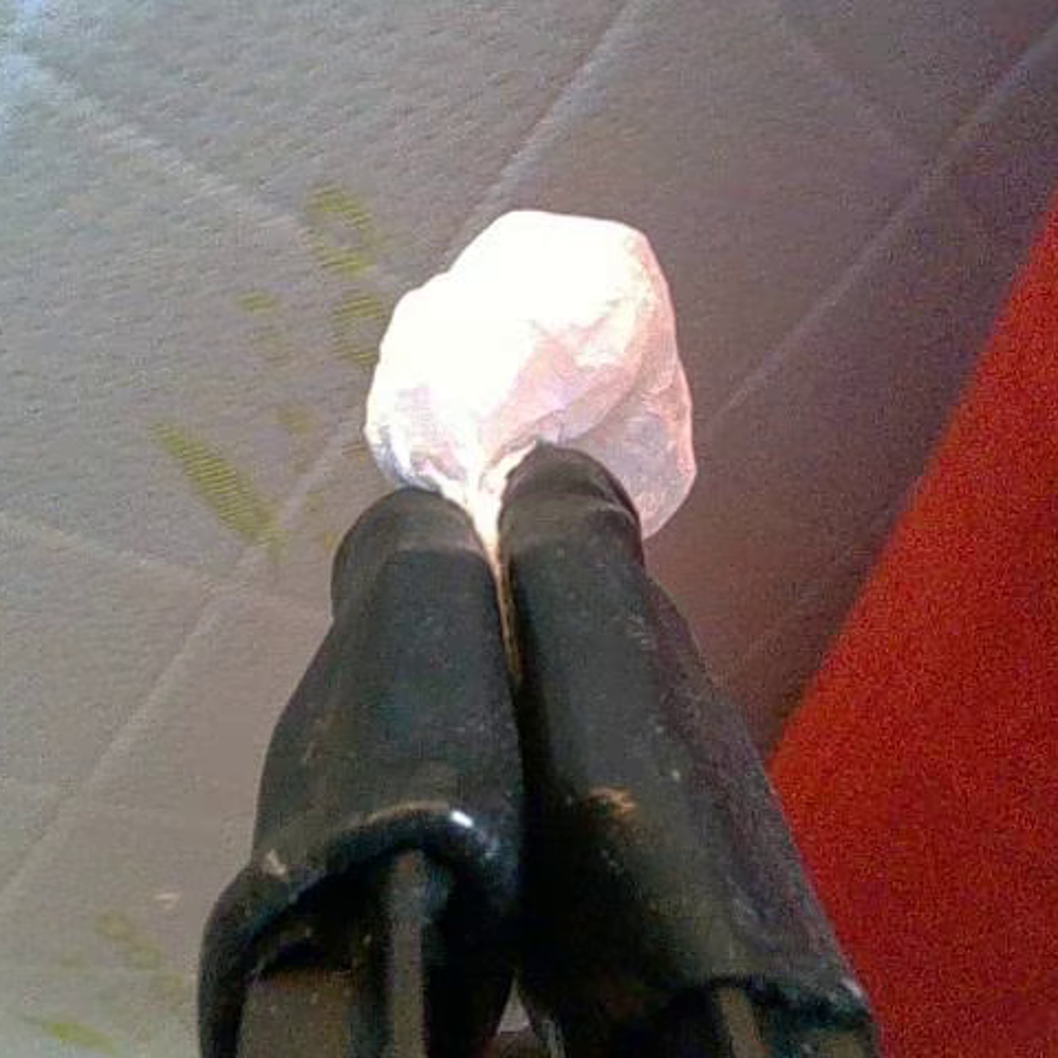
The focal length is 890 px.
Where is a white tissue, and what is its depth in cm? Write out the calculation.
Position in the image: (536, 342)
Endpoints: (371, 394), (680, 363)
Apparent size = √((680 − 371)² + (394 − 363)²) = 311 px
Real size ≈ 3.6 cm
Depth = focal length × real size ÷ apparent size = 890 × 3.6 ÷ 311 = 10.3 cm
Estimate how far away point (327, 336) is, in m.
0.226
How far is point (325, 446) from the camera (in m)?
0.242
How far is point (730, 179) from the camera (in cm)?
22.5
